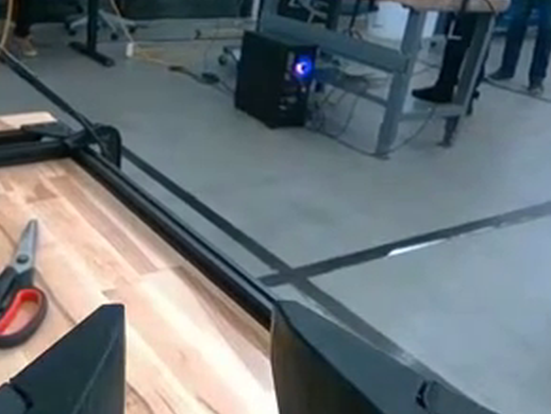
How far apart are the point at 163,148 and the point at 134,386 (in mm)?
2898

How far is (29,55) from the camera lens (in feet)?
14.844

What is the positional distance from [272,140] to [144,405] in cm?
319.1

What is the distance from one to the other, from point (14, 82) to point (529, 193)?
3.041 meters

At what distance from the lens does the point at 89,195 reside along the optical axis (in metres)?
0.664

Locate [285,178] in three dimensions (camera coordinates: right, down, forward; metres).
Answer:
(0.038, -0.136, 3.091)

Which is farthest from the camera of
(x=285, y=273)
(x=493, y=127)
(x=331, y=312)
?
(x=493, y=127)

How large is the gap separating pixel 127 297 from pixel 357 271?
6.370 ft

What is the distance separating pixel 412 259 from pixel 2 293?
2216 mm

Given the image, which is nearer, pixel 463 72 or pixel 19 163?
pixel 19 163

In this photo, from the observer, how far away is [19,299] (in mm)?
460

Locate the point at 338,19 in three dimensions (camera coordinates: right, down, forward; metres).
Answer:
(0.348, -1.088, 3.785)

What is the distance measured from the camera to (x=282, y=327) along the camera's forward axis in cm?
10.5

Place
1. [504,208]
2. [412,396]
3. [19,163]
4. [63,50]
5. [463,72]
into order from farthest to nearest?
[63,50] → [463,72] → [504,208] → [19,163] → [412,396]

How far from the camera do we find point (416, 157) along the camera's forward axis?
11.972 ft

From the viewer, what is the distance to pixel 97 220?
617 mm

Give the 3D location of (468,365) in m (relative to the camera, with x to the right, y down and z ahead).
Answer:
(0.574, 0.484, 1.994)

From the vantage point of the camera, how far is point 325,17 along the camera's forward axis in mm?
3893

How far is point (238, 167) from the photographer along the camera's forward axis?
10.271 feet

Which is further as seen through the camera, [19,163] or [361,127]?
[361,127]

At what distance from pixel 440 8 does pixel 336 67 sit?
64.7 centimetres

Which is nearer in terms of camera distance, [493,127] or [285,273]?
[285,273]

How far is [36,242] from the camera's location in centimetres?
55.7
